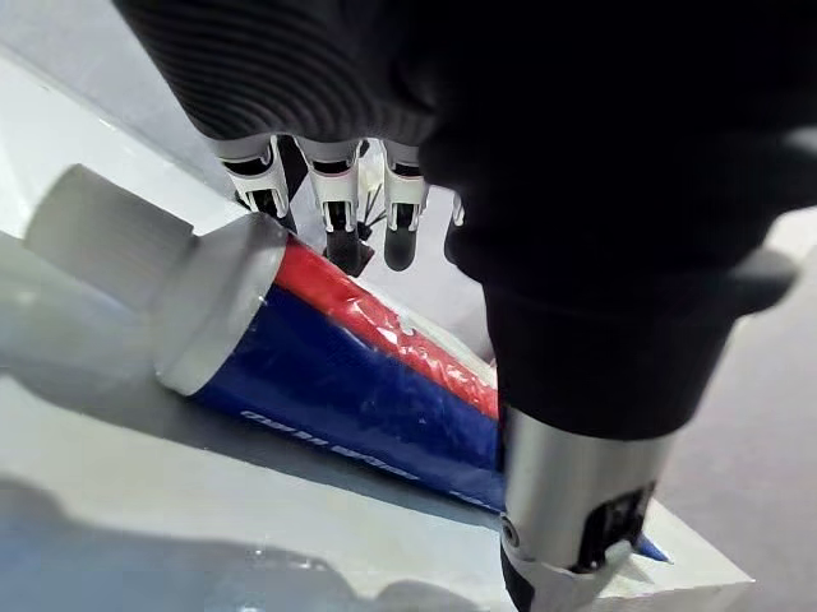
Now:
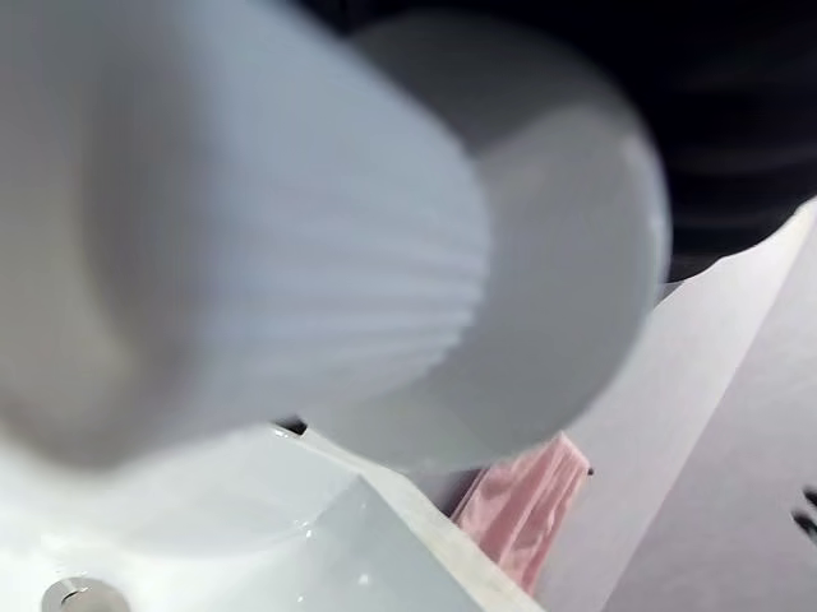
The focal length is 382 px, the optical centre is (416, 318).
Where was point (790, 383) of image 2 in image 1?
out of view
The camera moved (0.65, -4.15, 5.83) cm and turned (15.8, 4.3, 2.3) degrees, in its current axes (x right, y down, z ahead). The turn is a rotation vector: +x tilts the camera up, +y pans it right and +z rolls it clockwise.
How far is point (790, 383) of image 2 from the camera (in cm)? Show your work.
In image 1: out of view, so can't triangulate
Depth ~ 99.1 cm
